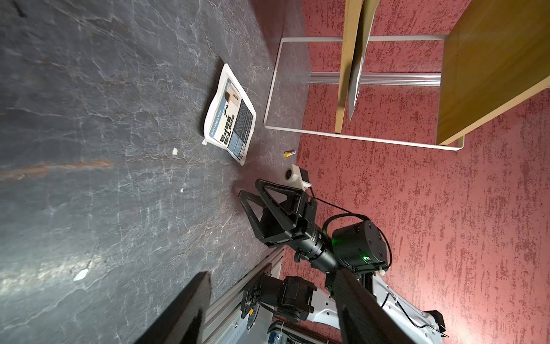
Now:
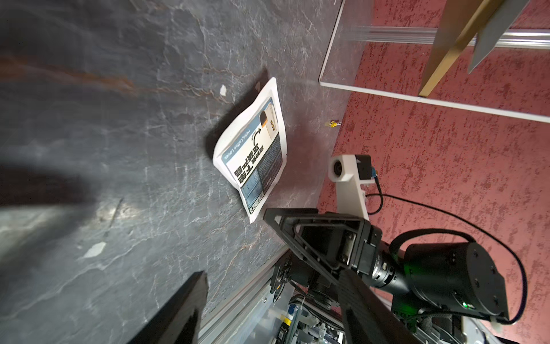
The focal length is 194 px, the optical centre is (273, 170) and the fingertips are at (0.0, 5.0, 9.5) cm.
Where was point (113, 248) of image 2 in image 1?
[94, 273]
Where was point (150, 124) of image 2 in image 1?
[121, 184]
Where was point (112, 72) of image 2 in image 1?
[97, 158]
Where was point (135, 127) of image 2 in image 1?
[110, 188]
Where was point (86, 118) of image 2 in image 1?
[80, 187]
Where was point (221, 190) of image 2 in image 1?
[179, 223]
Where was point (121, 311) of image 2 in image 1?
[97, 325]
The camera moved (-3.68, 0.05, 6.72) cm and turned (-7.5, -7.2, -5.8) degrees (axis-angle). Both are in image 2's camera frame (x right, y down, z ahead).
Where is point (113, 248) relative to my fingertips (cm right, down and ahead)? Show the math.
In image 1: (94, 273)
Lens distortion: small, but non-square pixels can throw off triangulation
Estimated depth ≈ 10.4 cm
Right of the camera ≈ -8.6 cm
Down from the camera ≈ 3.9 cm
From the fingertips = (right, down, depth) - fingertips = (-8.6, 3.9, 10.4) - (0.0, 5.0, 9.5) = (-8.6, -1.1, 0.9) cm
Is that point where the fingertips would close? no
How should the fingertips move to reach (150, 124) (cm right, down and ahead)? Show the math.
In image 1: (121, 184)
Lens distortion: small, but non-square pixels can throw off triangulation
Estimated depth ≈ 10.3 cm
Right of the camera = (x - centre x) · depth / focal length = (150 - 273) · 10.3 / 194 = -6.5 cm
Down from the camera = (y - centre y) · depth / focal length = (124 - 170) · 10.3 / 194 = -2.4 cm
From the fingertips = (right, down, depth) - fingertips = (-6.5, -2.4, 10.3) - (0.0, 5.0, 9.5) = (-6.5, -7.4, 0.8) cm
Is that point where the fingertips would close? no
